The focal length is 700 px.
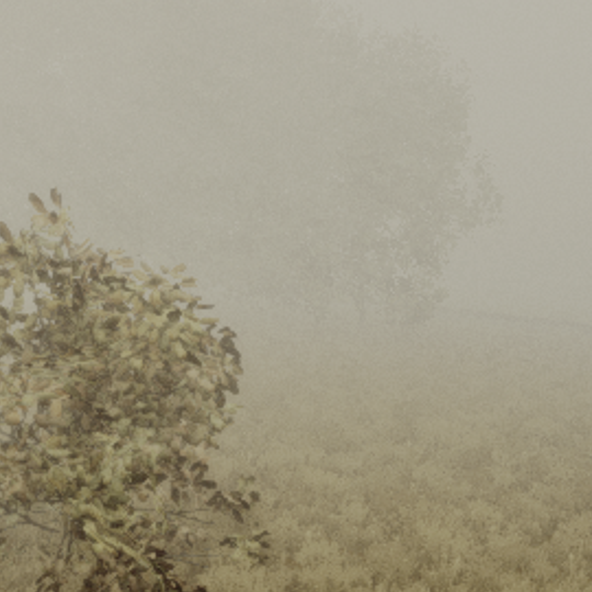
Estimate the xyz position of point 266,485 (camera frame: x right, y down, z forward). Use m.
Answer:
(-0.40, 2.89, 10.48)

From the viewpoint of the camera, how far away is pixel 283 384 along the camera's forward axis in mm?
16325

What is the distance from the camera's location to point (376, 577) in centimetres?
756

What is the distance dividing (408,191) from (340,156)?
283cm

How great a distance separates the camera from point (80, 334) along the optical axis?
629 cm

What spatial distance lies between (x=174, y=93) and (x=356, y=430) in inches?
716

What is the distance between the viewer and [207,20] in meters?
30.0

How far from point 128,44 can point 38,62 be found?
3.84m

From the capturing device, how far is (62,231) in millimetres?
6705

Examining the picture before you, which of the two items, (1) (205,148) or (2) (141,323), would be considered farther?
(1) (205,148)

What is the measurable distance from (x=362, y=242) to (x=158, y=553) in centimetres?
2172

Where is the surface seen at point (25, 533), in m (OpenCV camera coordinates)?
(-3.05, 2.80, 8.43)

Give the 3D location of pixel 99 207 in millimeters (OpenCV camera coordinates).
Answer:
(-7205, -3162, 29106)

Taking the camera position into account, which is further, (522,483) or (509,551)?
(522,483)

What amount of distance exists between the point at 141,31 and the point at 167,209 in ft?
25.6

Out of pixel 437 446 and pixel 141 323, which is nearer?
pixel 141 323

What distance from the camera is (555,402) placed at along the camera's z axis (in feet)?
56.3

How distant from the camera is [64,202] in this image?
105 feet

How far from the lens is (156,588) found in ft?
20.5

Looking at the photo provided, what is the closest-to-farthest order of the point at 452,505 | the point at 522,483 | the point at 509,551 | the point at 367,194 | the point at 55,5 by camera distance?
the point at 509,551
the point at 452,505
the point at 522,483
the point at 367,194
the point at 55,5

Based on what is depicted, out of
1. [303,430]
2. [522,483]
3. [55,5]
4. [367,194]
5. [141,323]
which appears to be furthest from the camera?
[55,5]

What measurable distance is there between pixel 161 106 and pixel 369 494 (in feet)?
71.4
